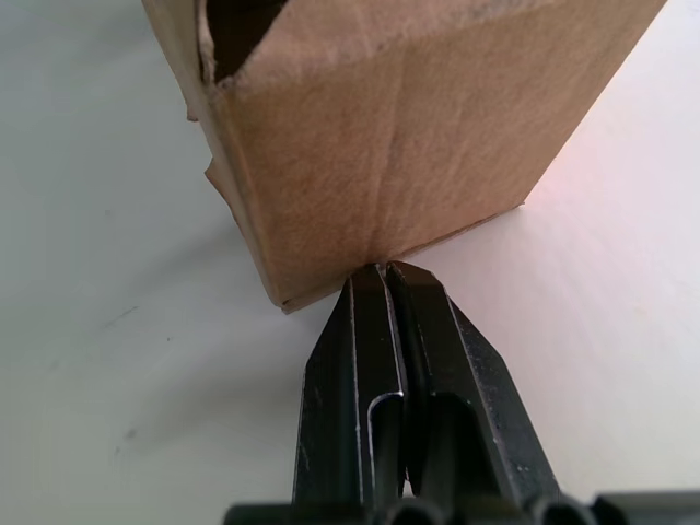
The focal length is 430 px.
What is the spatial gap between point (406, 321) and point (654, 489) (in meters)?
0.06

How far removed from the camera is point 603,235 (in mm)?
104

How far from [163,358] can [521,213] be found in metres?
0.09

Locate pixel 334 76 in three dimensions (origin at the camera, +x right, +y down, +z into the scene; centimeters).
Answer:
(-0.2, -2.0, 4.7)

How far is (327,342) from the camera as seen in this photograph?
69 millimetres

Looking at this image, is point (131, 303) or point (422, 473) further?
point (131, 303)

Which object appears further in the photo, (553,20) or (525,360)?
(525,360)

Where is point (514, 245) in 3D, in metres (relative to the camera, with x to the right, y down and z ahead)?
(0.040, -0.003, 0.104)

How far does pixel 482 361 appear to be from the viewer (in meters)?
0.06

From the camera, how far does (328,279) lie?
3.59 inches

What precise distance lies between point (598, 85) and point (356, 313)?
5.9cm

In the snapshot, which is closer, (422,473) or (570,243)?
(422,473)

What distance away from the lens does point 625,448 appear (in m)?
0.09

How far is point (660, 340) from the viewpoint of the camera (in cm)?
9.4

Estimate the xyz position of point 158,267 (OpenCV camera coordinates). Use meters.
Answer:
(-0.047, 0.002, 0.103)

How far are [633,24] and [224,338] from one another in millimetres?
95

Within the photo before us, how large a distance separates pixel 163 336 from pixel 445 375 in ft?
0.22

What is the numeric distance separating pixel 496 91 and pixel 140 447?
9.4 centimetres

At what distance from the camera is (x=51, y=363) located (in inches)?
3.78

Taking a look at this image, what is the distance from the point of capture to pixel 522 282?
0.10 metres

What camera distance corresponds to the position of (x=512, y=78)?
6.1 centimetres
